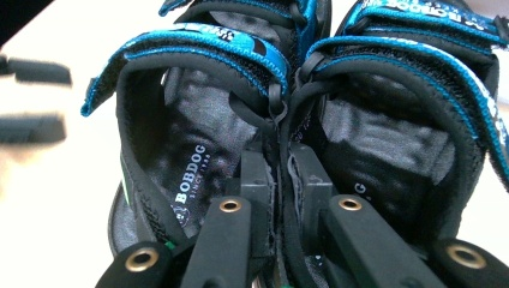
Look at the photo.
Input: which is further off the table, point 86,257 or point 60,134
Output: Point 60,134.
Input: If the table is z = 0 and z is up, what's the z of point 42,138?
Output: 50 mm.
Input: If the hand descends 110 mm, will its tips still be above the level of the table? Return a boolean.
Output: False.
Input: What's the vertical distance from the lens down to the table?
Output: 180 mm.
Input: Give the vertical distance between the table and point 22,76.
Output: 48 mm.
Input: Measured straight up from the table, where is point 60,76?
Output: 34 mm.
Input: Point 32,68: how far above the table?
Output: 49 mm.
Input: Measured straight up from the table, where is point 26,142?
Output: 53 mm.
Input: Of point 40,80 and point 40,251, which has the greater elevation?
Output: Point 40,80.
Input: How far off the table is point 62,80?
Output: 31 mm.
